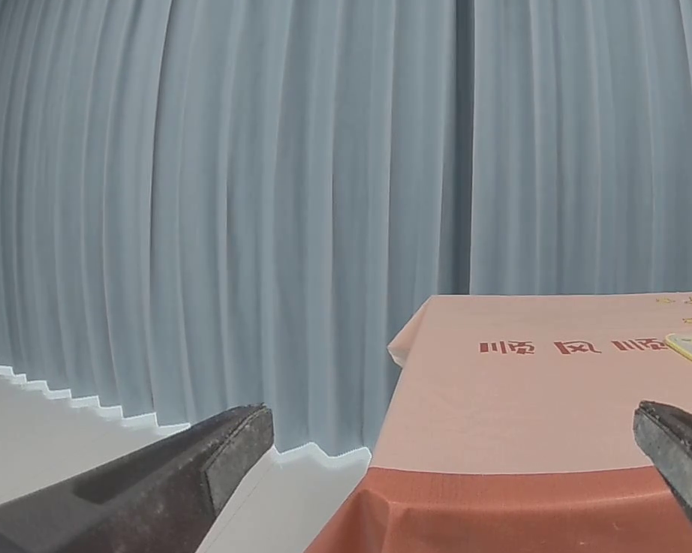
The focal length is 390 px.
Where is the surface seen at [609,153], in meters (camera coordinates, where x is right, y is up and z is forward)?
(0.828, 0.383, 1.026)

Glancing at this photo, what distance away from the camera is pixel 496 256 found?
45.99 inches

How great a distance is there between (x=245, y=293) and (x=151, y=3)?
130.2 cm

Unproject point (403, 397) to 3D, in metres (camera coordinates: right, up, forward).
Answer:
(0.046, -0.103, 0.330)

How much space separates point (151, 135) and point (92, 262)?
61.9 cm

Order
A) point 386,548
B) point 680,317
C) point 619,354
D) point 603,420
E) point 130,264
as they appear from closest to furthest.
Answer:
1. point 386,548
2. point 603,420
3. point 619,354
4. point 680,317
5. point 130,264

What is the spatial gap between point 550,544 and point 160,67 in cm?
180.8

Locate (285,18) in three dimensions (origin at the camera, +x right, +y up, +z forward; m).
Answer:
(-0.259, 0.910, 1.251)

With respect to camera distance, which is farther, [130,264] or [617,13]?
[130,264]

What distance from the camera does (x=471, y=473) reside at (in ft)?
0.71

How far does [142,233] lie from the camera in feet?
5.05

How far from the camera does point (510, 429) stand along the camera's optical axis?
0.26 metres

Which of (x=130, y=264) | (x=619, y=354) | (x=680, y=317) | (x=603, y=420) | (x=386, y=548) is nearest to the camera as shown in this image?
(x=386, y=548)

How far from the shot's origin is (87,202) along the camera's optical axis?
161.6 cm

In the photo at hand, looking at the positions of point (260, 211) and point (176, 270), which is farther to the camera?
point (176, 270)

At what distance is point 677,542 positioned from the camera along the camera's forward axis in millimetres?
153

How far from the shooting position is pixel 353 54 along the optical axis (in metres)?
1.21

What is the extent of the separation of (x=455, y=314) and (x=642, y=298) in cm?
38.3

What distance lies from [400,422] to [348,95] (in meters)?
1.18

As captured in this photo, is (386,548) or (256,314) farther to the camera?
(256,314)

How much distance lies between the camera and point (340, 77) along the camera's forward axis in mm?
1230

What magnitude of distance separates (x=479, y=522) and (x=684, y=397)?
0.720 feet

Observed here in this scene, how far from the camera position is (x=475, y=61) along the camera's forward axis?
1076 mm
